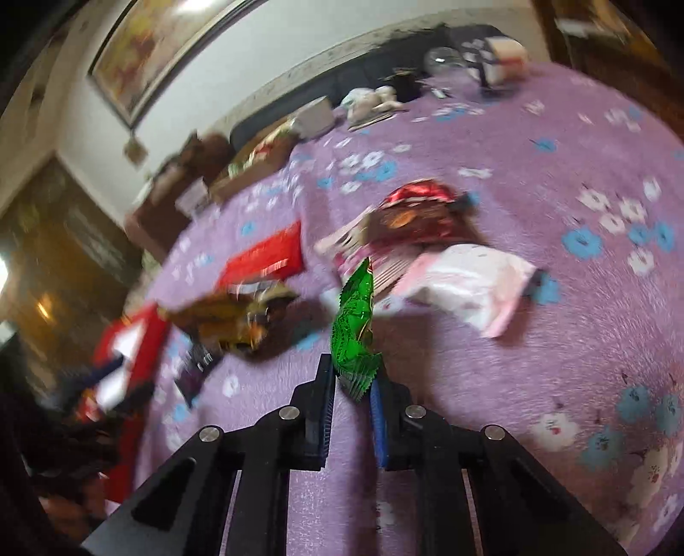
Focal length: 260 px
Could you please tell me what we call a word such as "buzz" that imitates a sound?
An onomatopoeia
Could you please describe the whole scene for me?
A black gripper is holding a shiny green wrapper above a table covered with a purple cloth with blue and white flowers. Several other colourful packets lie on the cloth, and more household items sit towards the far side. The room behind has a pale wall with a picture on it.
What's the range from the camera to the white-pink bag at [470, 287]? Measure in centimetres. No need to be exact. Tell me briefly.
Close to 11 cm.
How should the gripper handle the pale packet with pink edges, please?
Grip it gently so that the packet does not tear and whatever is inside is not crushed.
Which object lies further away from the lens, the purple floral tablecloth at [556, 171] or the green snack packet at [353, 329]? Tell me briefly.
The purple floral tablecloth is farther.
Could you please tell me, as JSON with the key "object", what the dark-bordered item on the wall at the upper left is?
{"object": "framed picture"}
